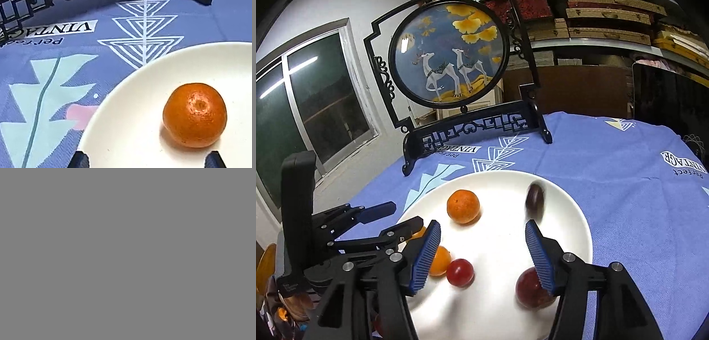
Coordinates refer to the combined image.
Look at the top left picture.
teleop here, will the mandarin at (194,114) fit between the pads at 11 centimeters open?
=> Yes
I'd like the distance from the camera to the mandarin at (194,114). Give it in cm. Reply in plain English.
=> Looks like 17.2 centimeters.
